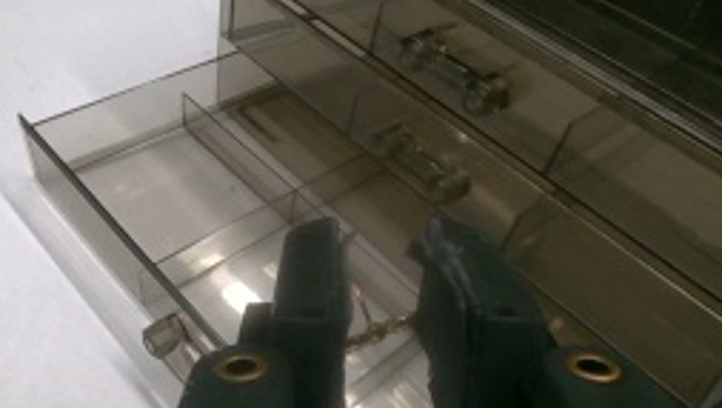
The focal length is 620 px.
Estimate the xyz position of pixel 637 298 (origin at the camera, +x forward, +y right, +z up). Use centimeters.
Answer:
(17.0, 7.5, -2.6)

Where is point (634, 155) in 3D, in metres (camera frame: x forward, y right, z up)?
(0.158, 0.068, 0.012)

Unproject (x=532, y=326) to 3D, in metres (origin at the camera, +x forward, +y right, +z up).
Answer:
(0.076, 0.021, -0.015)

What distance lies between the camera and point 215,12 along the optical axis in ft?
1.155

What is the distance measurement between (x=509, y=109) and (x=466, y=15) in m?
0.029

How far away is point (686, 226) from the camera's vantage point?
15.5 cm

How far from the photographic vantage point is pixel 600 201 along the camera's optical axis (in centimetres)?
16.8

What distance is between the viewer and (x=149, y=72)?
30.1 centimetres

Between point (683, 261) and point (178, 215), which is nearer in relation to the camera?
point (683, 261)

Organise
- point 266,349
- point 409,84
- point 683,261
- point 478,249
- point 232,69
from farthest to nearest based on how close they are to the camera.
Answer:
point 232,69, point 409,84, point 683,261, point 478,249, point 266,349

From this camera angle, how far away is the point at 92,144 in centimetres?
24.1

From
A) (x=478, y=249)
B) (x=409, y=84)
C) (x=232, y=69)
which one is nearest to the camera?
(x=478, y=249)

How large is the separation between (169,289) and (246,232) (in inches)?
2.47

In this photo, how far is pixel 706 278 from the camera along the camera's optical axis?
6.10 inches

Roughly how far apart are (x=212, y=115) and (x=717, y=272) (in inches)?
8.10

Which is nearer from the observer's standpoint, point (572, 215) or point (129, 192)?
point (572, 215)

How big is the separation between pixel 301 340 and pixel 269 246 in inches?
6.21

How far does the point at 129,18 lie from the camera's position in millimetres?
332

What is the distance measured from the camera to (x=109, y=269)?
0.210 metres

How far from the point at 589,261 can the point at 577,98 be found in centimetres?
4.6

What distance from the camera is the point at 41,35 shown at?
305 mm

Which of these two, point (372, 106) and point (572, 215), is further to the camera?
point (372, 106)

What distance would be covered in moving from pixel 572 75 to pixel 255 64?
0.135 m
